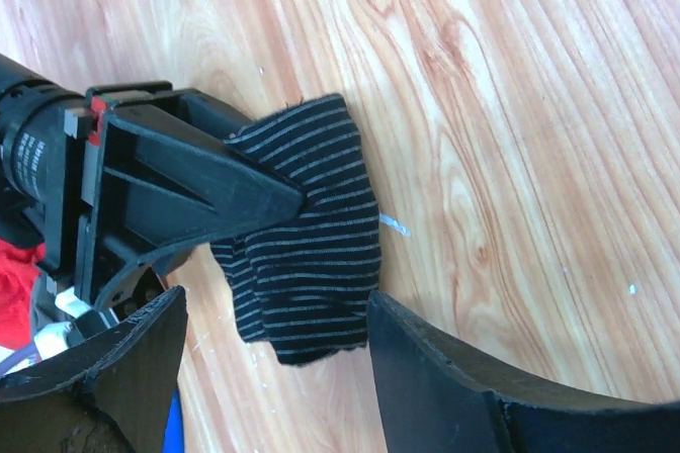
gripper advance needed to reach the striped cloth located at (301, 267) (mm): 18
